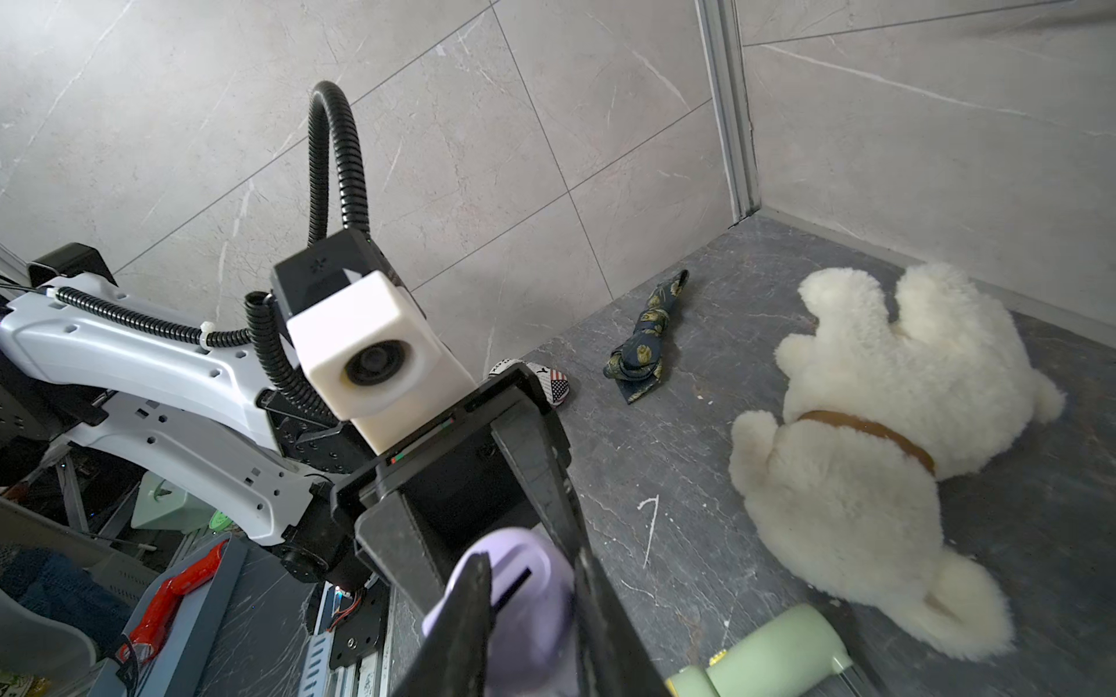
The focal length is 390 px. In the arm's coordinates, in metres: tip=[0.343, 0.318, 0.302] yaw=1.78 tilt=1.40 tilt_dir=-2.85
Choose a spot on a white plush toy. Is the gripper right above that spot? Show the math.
White plush toy: pixel (916, 395)
Going straight down, the gripper lands at: (542, 574)
Offset right in the image ≈ 0.199 m
Offset up in the image ≈ 0.153 m
Image right, in the arm's axes = (cos(yaw), sin(yaw)) = (cos(1.78), sin(1.78)) = (-0.208, 0.978)
Image up, in the arm's axes = (-sin(yaw), cos(yaw)) = (-0.978, -0.208)
Move = offset right × image right + offset up × image up = 0.199 × (-0.208, 0.978) + 0.153 × (-0.978, -0.208) = (-0.191, 0.163) m
New position = tip + move = (0.343, 0.318) + (-0.191, 0.163) = (0.152, 0.481) m
Distance to move = √((-0.191)² + 0.163²) = 0.251 m
Lined up (within 0.02 m)? 0.251 ≥ 0.02, so no
